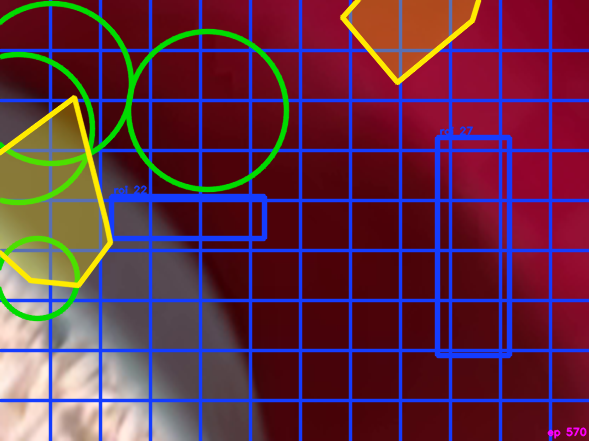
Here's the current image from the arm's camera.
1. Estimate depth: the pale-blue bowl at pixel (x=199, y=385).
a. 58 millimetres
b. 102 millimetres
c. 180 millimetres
b. 102 millimetres
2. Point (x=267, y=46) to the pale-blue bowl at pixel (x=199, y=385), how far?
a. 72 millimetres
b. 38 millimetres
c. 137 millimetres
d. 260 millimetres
b. 38 millimetres
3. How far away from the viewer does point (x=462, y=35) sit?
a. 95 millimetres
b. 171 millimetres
a. 95 millimetres
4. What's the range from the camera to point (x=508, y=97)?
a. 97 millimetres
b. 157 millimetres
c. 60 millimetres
a. 97 millimetres
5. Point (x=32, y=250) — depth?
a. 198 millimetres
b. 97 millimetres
b. 97 millimetres
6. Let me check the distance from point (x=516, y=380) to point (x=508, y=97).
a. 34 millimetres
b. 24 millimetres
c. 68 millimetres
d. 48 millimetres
a. 34 millimetres
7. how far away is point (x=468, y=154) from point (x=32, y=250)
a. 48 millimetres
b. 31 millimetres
a. 48 millimetres
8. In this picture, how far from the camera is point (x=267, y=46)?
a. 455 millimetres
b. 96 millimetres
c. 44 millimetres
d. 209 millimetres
b. 96 millimetres
